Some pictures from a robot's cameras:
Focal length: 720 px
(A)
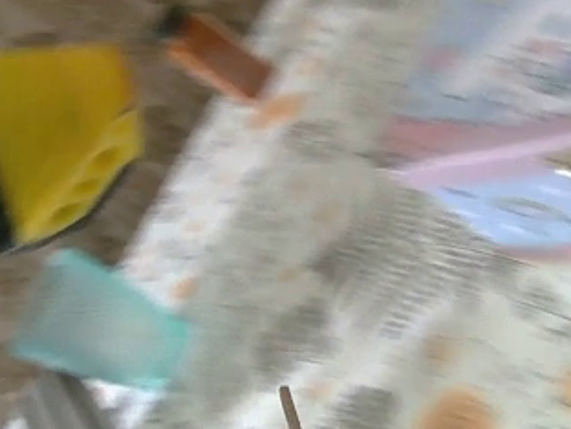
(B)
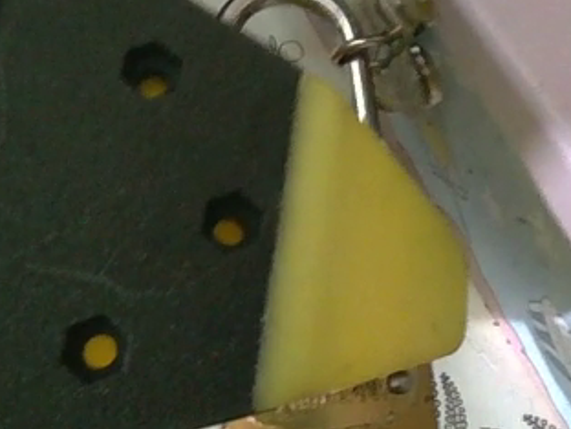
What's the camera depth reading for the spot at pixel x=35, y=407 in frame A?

Approx. 709 mm

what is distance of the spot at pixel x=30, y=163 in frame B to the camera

Approx. 65 mm

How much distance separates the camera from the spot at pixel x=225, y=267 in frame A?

Approx. 516 mm

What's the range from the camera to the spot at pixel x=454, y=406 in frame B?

Approx. 129 mm

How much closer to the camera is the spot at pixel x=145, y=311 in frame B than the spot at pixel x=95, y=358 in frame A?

416 mm

